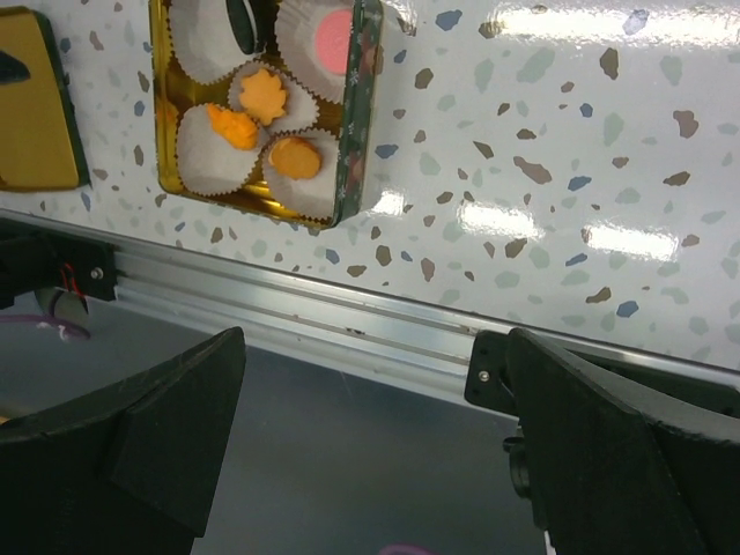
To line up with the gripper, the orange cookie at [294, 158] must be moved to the right in this image.
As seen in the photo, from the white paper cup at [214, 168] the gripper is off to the right.
